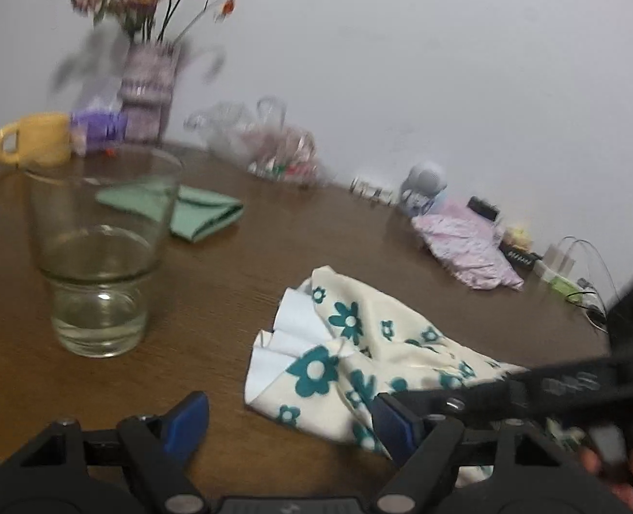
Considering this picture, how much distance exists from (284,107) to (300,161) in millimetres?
211

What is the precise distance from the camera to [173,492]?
5.6 cm

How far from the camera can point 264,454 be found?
15.7 cm

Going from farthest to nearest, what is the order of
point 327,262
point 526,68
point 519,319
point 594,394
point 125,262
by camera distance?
point 526,68, point 519,319, point 327,262, point 125,262, point 594,394

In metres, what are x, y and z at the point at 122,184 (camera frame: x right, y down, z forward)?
(-0.083, -0.034, 0.139)

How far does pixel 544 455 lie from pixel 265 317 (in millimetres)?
220

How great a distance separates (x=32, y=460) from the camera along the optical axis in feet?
0.186

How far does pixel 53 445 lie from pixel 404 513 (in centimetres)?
8.8

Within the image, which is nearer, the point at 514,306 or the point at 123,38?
the point at 514,306

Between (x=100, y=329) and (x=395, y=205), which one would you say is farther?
(x=395, y=205)

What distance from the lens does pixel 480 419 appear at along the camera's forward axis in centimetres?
13.4

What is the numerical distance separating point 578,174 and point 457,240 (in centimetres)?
53.9

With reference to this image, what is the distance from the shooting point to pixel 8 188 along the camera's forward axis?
13.18 inches

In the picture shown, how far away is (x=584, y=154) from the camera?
72.6 cm

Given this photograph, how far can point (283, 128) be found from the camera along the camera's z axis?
64.1 centimetres

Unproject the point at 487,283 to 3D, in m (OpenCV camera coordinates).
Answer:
(0.254, 0.032, 0.494)

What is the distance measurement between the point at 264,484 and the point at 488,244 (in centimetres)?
58.1

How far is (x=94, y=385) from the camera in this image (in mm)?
156

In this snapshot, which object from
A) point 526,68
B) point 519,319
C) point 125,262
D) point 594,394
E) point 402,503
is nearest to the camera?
point 402,503

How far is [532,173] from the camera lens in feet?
2.529

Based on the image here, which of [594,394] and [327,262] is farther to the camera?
[327,262]

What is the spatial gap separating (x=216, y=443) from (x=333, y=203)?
1.744 ft

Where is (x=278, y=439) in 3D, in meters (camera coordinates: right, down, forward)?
(-0.019, 0.093, 0.168)
